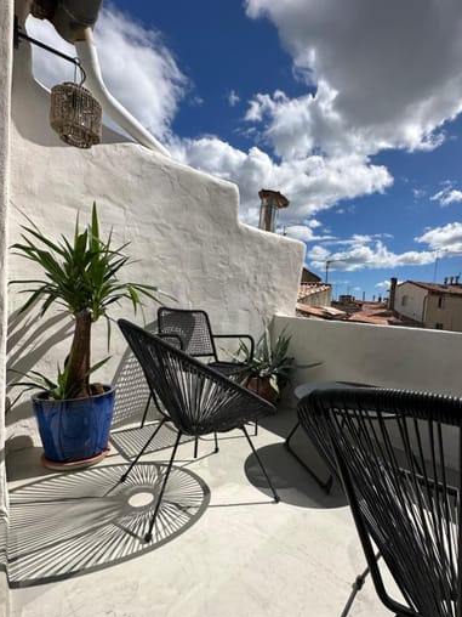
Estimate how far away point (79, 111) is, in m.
1.779
